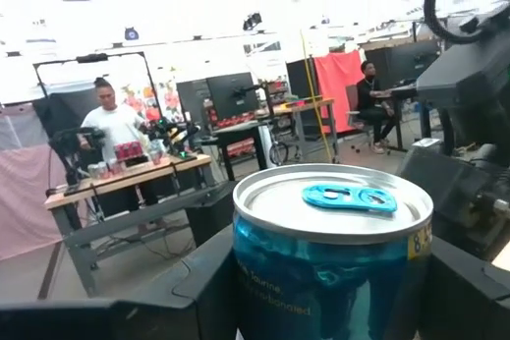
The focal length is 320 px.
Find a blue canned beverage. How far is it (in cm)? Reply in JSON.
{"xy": [330, 250], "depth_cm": 6.6}
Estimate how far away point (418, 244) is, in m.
0.072
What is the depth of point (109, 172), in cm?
281.2
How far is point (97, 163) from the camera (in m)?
2.937
